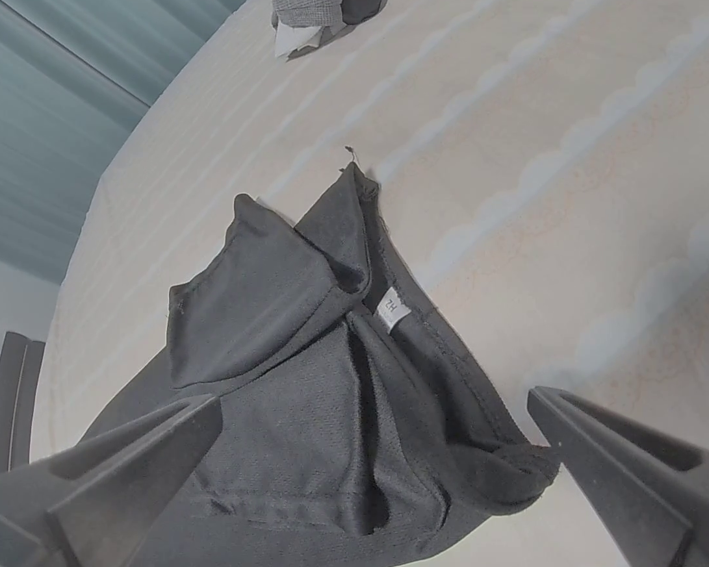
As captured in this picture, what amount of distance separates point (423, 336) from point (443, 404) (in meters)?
0.033

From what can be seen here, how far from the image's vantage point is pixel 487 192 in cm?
15.9

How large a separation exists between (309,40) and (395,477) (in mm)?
409

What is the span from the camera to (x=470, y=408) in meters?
0.126

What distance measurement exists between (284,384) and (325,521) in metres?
0.073

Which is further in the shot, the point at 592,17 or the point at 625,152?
the point at 592,17

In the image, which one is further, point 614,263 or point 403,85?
point 403,85

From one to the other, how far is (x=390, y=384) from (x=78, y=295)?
0.853 m

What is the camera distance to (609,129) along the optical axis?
12.4cm

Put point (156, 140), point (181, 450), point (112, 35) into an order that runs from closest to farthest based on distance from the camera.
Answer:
point (181, 450)
point (156, 140)
point (112, 35)

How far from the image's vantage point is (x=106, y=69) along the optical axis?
1121mm

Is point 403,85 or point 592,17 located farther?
point 403,85

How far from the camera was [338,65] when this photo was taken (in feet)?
0.955

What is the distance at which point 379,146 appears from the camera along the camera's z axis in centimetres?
21.7

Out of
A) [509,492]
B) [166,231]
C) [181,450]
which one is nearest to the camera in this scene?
[181,450]

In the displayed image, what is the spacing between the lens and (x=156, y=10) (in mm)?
1007

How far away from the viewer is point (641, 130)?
11.4 cm

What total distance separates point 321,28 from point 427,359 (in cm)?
34.9

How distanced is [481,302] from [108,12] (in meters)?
1.755

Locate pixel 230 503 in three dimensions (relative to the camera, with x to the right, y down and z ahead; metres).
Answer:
(-0.071, 0.129, 0.175)

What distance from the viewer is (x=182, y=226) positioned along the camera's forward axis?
1.248ft

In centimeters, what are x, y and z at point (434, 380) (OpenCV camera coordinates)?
(3.3, 4.1, 13.9)

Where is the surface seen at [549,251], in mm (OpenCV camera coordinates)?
(84, -12, 132)
